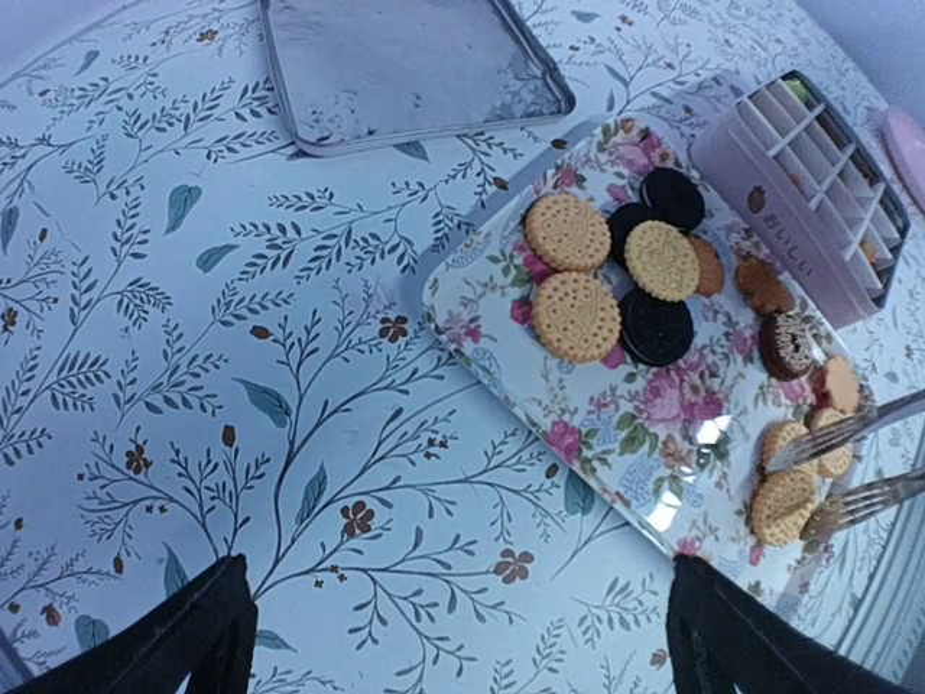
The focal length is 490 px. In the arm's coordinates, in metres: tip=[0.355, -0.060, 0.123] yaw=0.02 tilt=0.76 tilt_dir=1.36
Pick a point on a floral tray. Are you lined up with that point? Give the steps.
Floral tray: at (659, 440)
Where the gripper would land if lowered vertically: (401, 534)
Offset right in the image ≈ 0.135 m
Offset up in the image ≈ 0.042 m
Image right, in the arm's axes = (cos(yaw), sin(yaw)) = (cos(0.02), sin(0.02)) = (1.000, 0.020)
Image up, in the arm's axes = (-sin(yaw), cos(yaw)) = (-0.020, 1.000)
Move = offset right * image right + offset up * image up = 0.135 * (1.000, 0.020) + 0.042 * (-0.020, 1.000) = (0.134, 0.045) m
New position = tip + move = (0.355, -0.060) + (0.134, 0.045) = (0.489, -0.015) m
Length of the move = sqrt(0.134^2 + 0.045^2) = 0.141 m
Lined up (within 0.02 m)? 0.141 >= 0.02, so no
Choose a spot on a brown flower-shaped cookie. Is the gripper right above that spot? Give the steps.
Brown flower-shaped cookie: at (769, 297)
Where the gripper would land if lowered vertically: (401, 534)
Offset right in the image ≈ 0.233 m
Offset up in the image ≈ 0.131 m
Image right, in the arm's axes = (cos(yaw), sin(yaw)) = (cos(0.02), sin(0.02)) = (1.000, 0.020)
Image up, in the arm's axes = (-sin(yaw), cos(yaw)) = (-0.020, 1.000)
Move = offset right * image right + offset up * image up = 0.233 * (1.000, 0.020) + 0.131 * (-0.020, 1.000) = (0.230, 0.136) m
New position = tip + move = (0.355, -0.060) + (0.230, 0.136) = (0.585, 0.076) m
Length of the move = sqrt(0.230^2 + 0.136^2) = 0.267 m
Lined up (within 0.02 m)? 0.267 >= 0.02, so no
